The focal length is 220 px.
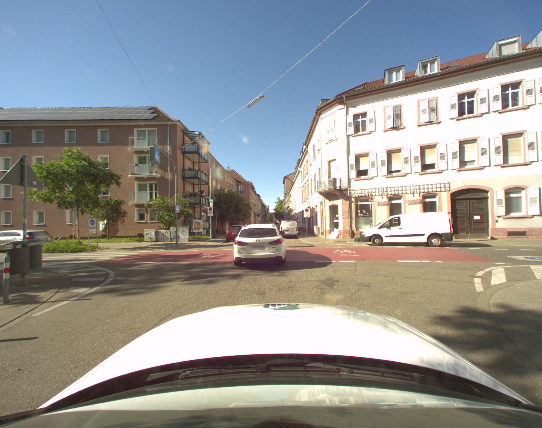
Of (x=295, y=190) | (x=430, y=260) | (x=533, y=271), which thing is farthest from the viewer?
(x=295, y=190)

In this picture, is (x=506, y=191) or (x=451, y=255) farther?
(x=506, y=191)

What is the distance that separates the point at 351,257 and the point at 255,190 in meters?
69.3

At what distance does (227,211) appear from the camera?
32.4 meters

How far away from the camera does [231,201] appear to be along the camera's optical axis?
110ft

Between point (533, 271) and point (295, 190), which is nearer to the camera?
point (533, 271)

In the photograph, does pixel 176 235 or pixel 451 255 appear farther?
pixel 176 235

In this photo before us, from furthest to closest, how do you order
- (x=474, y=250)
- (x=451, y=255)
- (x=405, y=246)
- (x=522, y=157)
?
(x=522, y=157)
(x=405, y=246)
(x=474, y=250)
(x=451, y=255)

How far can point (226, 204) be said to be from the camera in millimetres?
33231

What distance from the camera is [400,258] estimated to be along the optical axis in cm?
824

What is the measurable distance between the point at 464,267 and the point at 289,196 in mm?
66685

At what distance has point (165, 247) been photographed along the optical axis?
51.4 ft

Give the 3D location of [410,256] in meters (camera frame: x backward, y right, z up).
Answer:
(-8.58, 5.58, -1.68)

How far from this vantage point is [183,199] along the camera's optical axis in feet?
67.5

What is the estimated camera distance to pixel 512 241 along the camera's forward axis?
13.2 metres

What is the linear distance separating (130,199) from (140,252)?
43.7 ft

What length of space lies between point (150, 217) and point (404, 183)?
2436 centimetres

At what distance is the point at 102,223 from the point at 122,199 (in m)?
4.09

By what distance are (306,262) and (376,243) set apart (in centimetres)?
729

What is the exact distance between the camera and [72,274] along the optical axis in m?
6.85

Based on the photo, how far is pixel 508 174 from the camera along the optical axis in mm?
14570

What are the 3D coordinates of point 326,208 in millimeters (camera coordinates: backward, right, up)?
(-20528, 5223, 545)

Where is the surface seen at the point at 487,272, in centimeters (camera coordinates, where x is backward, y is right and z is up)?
(-603, 617, -164)
